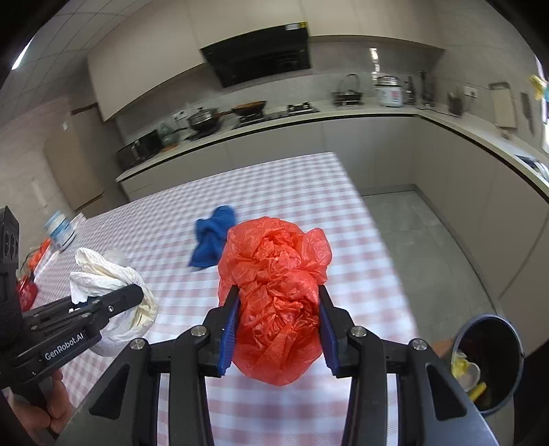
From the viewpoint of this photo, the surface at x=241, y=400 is 0.144 meters away.
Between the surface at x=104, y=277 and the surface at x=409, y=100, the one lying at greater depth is the surface at x=409, y=100.
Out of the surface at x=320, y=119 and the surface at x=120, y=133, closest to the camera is the surface at x=320, y=119.
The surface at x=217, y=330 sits 0.074 meters from the camera.
